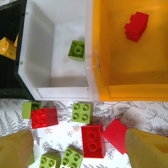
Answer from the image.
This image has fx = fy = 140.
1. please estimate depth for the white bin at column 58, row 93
Approx. 22.5 cm
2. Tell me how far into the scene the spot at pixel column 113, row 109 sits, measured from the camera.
Approx. 23.2 cm
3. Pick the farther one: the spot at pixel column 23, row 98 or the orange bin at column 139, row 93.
The spot at pixel column 23, row 98
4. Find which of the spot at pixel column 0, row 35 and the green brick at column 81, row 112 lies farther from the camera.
The spot at pixel column 0, row 35
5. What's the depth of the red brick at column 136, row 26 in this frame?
Approx. 20.7 cm
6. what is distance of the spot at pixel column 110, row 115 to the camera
Approx. 23.1 cm
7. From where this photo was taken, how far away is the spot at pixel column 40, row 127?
Approx. 22.7 cm
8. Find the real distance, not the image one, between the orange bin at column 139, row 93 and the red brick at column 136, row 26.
Approx. 10.1 cm
